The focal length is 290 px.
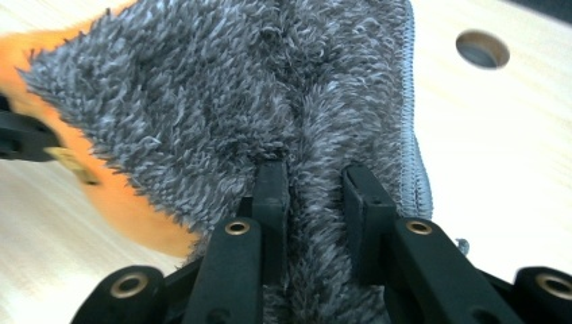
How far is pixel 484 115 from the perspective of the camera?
245 millimetres

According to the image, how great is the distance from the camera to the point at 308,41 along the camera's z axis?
96mm

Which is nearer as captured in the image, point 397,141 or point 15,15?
point 397,141

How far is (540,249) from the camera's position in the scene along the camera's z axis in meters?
0.20

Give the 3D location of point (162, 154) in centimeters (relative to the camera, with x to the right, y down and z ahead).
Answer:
(-3.7, -0.2, 8.9)

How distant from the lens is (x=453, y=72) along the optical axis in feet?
0.87

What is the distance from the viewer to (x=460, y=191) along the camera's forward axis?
0.21 meters

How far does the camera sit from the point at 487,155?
22.8 cm

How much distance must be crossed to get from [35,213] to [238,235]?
20.7 cm

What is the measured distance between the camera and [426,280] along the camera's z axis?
5.3cm

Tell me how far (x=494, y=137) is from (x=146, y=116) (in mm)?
258

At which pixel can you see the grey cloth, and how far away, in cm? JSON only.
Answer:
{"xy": [236, 81], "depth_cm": 9.3}

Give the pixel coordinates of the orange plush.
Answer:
(115, 196)

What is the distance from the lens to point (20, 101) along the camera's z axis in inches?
4.03

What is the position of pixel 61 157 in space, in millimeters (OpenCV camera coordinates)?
(-86, -2, 111)

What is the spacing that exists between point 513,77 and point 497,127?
0.06 meters

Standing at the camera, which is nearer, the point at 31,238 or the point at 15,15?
the point at 31,238

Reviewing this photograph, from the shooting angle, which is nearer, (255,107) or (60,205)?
(255,107)
